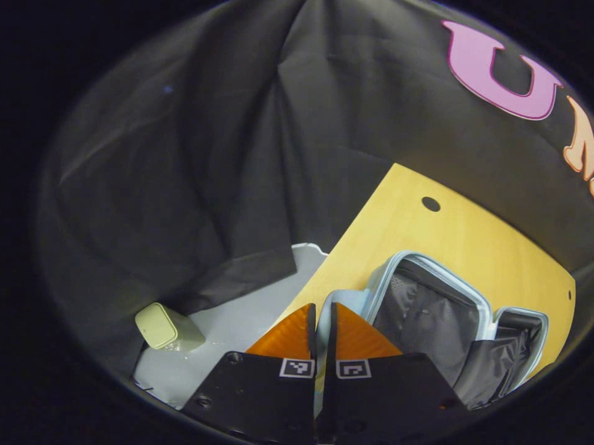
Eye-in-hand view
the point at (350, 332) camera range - 9.5 cm
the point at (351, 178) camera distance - 63.8 cm
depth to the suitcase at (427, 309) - 20.5 cm
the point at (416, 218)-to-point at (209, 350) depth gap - 29.4 cm
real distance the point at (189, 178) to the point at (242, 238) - 35.2 cm
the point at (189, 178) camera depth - 43.4 cm
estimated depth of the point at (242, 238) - 72.2 cm
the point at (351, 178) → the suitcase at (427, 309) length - 53.2 cm
